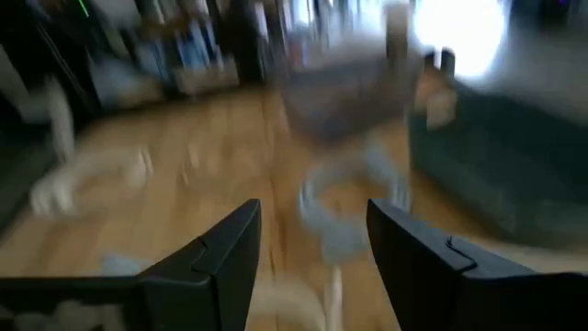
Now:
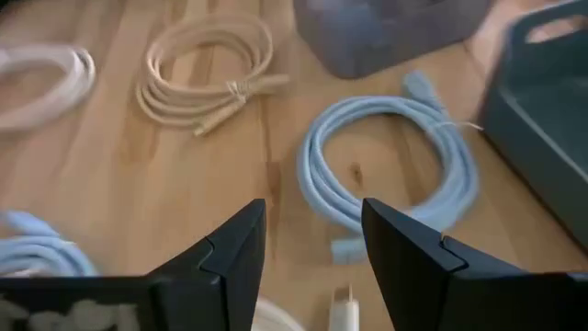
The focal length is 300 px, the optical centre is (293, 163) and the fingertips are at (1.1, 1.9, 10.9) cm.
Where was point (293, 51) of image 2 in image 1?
[288, 143]
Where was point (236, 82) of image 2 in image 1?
[251, 160]
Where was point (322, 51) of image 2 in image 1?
[305, 135]
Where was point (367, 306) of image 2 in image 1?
[353, 295]
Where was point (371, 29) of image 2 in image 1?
[336, 118]
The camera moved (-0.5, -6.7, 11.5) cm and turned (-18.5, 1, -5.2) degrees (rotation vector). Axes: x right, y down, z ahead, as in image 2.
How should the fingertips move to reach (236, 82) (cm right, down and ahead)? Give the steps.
In image 1: (251, 160)
Lens distortion: small
Corrected for the turn = (251, 160) rotated by (18.5, -1, 5.2) degrees = (248, 55)
Disparity in y = 55 - 82 = -27 px
Pixels from centre = 55 - 163 = -108 px
Depth = (focal length * move down - pixels from centre * move ahead) / disparity = (300 * (-6.7) - (-108) * 11.5) / (-27) = (-2010 - (-1242)) / (-27) = -768 / (-27) = 28.4 cm
Right of the camera = (x - centre x) * depth / focal length = (236 - 293) * 28.4 / 300 = -5.4 cm
Down from the camera = (y - centre y) * depth / focal length = (82 - 163) * 28.4 / 300 = -7.7 cm
From the fingertips = (right, down, depth) - fingertips = (-5.4, -7.7, 28.4) - (1.1, 1.9, 10.9) = (-6.5, -9.6, 17.5) cm
Would the fingertips close on that exact spot? no
